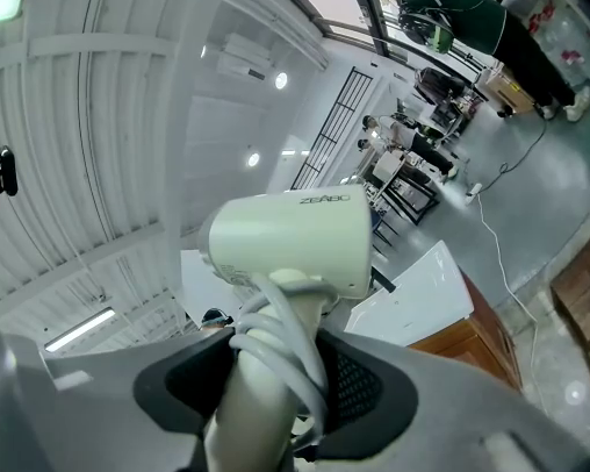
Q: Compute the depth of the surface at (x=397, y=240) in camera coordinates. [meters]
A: 2.700 meters
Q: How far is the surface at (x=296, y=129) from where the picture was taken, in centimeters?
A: 633.9 centimeters
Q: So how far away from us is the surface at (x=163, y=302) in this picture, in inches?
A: 107.7 inches
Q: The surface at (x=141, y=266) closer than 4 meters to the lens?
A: yes
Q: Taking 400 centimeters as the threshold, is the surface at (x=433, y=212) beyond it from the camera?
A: no
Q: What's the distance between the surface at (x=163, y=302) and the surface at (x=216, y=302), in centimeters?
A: 110.0 centimeters
